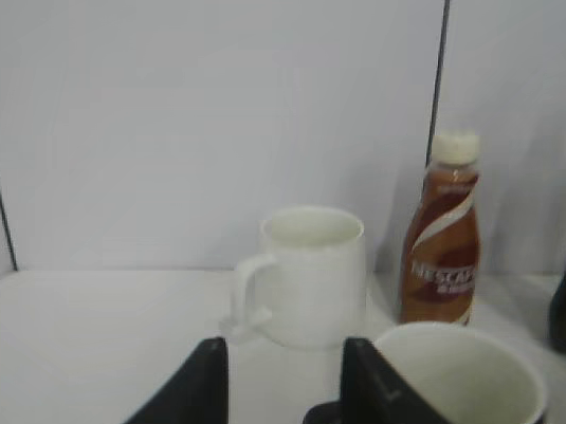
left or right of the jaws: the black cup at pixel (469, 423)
right
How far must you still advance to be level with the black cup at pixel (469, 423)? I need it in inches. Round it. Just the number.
4
